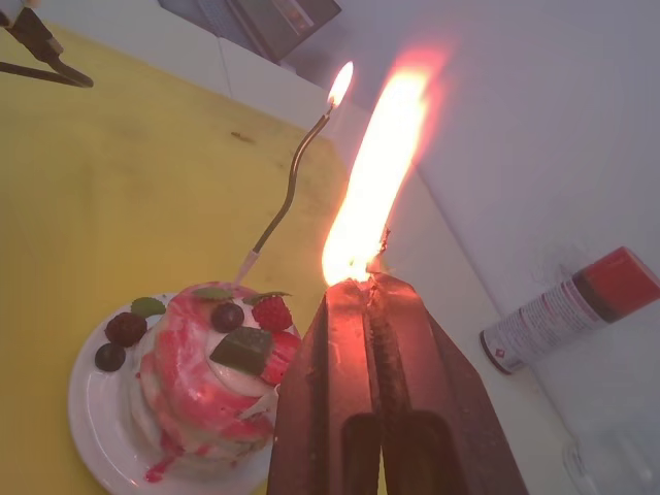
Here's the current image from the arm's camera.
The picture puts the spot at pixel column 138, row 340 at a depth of 20.9 centimeters.
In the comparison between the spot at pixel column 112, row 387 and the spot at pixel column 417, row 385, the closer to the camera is the spot at pixel column 417, row 385.
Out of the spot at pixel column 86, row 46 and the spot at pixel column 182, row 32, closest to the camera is the spot at pixel column 86, row 46.
